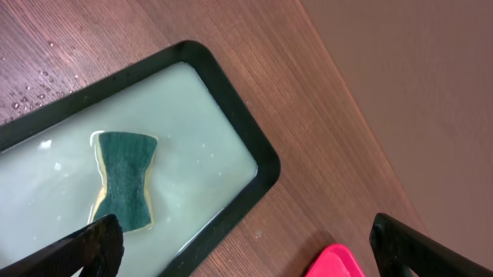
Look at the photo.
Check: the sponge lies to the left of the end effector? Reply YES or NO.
YES
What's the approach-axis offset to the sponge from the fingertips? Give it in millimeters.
124 mm
